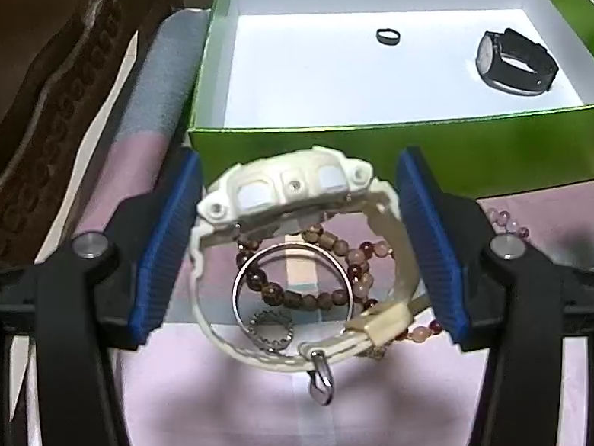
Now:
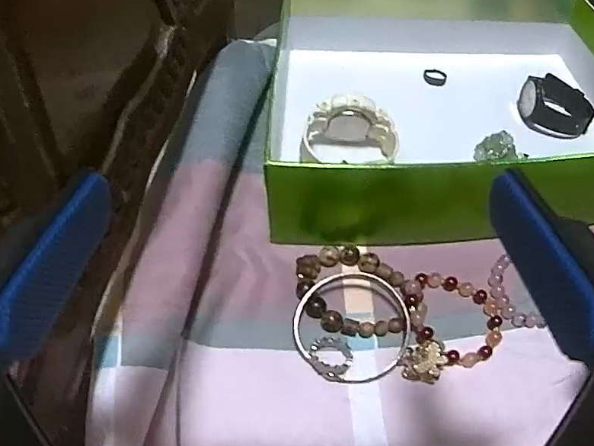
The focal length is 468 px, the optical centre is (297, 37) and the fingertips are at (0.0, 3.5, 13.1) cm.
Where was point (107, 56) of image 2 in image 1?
[35, 34]
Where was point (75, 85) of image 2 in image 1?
[6, 67]
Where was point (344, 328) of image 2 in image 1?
[285, 301]
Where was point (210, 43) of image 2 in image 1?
[151, 14]
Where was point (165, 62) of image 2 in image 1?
[93, 33]
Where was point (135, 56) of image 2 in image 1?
[60, 30]
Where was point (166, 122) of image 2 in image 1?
[97, 93]
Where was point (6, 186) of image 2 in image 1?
out of view
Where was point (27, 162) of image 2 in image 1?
out of view
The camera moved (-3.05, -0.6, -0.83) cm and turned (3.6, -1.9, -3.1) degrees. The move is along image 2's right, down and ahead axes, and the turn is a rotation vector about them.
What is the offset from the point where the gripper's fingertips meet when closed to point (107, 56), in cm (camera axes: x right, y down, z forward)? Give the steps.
Match in image 1: (35, 34)
Lens distortion: too large to triangulate
Estimated depth ~ 19.6 cm
Right of the camera ~ -8.5 cm
Down from the camera ~ 0.8 cm
From the fingertips = (right, down, depth) - fingertips = (-8.5, 0.8, 19.6) - (0.0, 3.5, 13.1) = (-8.5, -2.7, 6.5) cm
Would closing now pinch that exact spot? no
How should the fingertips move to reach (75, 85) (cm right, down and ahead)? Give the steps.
Match in image 1: (6, 67)
Lens distortion: too large to triangulate
Estimated depth ~ 17.0 cm
Right of the camera ~ -8.8 cm
Down from the camera ~ 1.9 cm
From the fingertips = (right, down, depth) - fingertips = (-8.8, 1.9, 17.0) - (0.0, 3.5, 13.1) = (-8.8, -1.6, 3.9) cm
Would closing now pinch that exact spot? no
